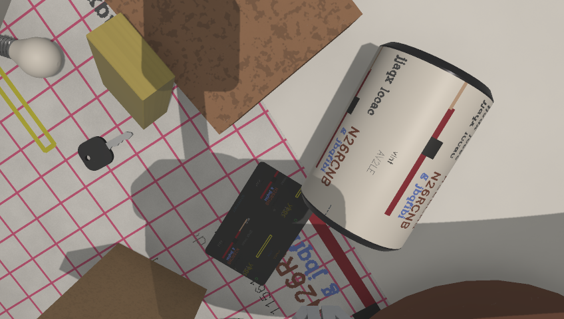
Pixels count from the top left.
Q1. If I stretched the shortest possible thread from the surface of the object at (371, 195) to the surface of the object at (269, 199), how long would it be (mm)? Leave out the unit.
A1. 7

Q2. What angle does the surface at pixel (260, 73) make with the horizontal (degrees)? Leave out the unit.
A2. 0

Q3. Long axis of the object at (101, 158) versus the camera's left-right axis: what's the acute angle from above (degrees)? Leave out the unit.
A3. 28

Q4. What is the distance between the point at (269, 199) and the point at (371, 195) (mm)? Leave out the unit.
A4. 99

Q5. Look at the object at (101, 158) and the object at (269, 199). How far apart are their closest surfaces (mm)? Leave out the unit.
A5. 89

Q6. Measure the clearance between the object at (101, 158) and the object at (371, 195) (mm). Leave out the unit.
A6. 130

